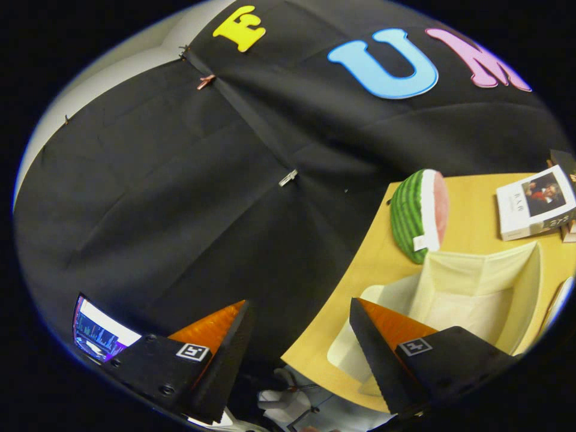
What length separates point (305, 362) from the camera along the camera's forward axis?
1.220 feet

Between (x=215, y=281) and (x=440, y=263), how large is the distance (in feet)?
2.538

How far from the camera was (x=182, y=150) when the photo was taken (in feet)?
2.317

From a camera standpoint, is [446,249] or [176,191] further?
[176,191]

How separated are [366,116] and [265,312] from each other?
1056 mm

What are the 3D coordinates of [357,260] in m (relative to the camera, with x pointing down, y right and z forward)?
(0.162, 0.220, 0.581)

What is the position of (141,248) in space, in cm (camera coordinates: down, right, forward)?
(13.4, -56.4, 59.3)

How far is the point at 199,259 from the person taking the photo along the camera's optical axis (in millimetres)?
719

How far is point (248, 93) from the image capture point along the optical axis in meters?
0.766

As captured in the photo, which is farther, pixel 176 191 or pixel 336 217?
pixel 336 217

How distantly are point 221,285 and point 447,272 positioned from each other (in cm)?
78.5

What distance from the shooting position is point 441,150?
1.704 feet

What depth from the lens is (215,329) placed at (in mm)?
95

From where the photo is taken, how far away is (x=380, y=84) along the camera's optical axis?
47.0cm

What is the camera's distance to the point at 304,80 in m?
0.602

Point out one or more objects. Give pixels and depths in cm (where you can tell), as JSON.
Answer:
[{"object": "table", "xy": [375, 264], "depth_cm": 51.7}, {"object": "open storage box", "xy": [471, 294]}]

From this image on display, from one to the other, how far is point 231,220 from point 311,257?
0.469 m

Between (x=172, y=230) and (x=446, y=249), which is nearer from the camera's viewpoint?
(x=446, y=249)
